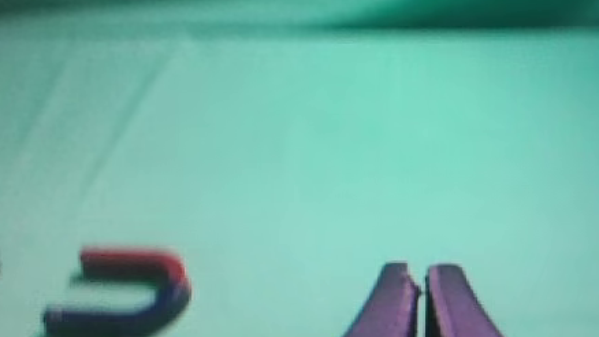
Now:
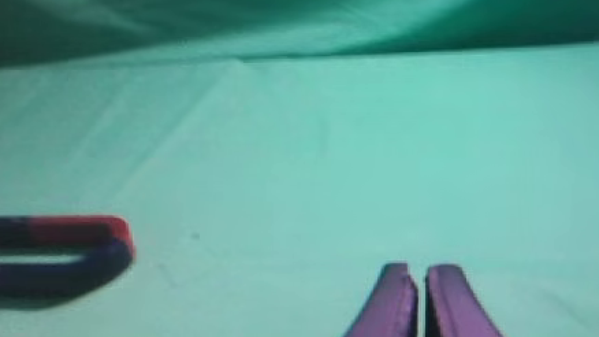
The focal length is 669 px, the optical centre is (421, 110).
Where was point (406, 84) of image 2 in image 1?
[364, 76]
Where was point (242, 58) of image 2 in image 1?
[191, 28]
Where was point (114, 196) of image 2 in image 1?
[71, 215]
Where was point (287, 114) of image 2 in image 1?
[244, 111]
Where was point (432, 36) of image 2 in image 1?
[391, 13]
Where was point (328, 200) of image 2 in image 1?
[288, 230]
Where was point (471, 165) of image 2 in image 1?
[426, 189]
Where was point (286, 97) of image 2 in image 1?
[241, 88]
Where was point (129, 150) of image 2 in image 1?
[81, 151]
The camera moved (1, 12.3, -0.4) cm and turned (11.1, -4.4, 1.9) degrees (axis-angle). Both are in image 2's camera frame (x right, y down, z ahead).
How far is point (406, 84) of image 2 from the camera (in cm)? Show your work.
Same point in image 1: (364, 76)
Lens distortion: small
With the camera's turn undone = (364, 76) rotated by (-11.1, 4.4, -1.9) degrees = (416, 207)
Parallax in y = 207 − 84 = 123 px
Pixels from centre = 207 − 110 = 97 px
Depth = (focal length × move down − pixels from centre × move ahead) / parallax = (669 × 12.3 − 97 × (-0.4)) / 123 = (8228.7 − (-38.8)) / 123 = 8267.5 / 123 = 67.2 cm
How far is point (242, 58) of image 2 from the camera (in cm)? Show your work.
Same point in image 1: (191, 28)
Lens distortion: small
With the camera's turn undone = (191, 28) rotated by (-11.1, 4.4, -1.9) degrees = (248, 165)
Parallax in y = 165 − 58 = 107 px
Pixels from centre = 165 − 110 = 55 px
Depth = (focal length × move down − pixels from centre × move ahead) / parallax = (669 × 12.3 − 55 × (-0.4)) / 107 = (8228.7 − (-22)) / 107 = 8250.7 / 107 = 77.1 cm
